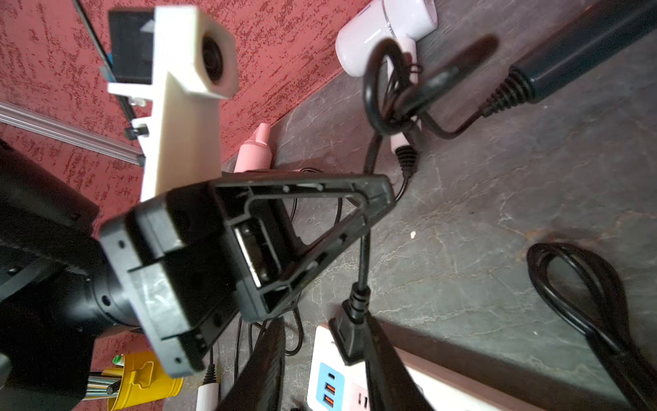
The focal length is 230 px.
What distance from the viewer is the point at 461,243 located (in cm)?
21.1

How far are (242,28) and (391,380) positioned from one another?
17.53 inches

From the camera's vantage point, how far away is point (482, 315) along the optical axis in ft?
0.617

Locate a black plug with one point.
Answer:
(350, 334)

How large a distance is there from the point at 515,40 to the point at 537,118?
0.084m

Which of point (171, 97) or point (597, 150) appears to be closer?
point (171, 97)

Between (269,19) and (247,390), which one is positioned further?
(269,19)

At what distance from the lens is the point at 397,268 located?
0.808 feet

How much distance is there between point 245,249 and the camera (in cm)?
10.1

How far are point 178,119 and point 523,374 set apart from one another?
0.265 m

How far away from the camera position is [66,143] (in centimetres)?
58.0

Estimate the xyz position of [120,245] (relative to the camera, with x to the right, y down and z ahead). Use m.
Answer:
(-0.072, 0.015, 0.081)

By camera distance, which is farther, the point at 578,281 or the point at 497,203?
the point at 497,203

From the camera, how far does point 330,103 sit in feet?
1.305

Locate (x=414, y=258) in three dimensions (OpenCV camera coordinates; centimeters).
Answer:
(9.3, 5.4, 23.6)

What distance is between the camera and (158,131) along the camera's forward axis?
0.328ft

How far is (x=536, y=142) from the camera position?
0.191 meters
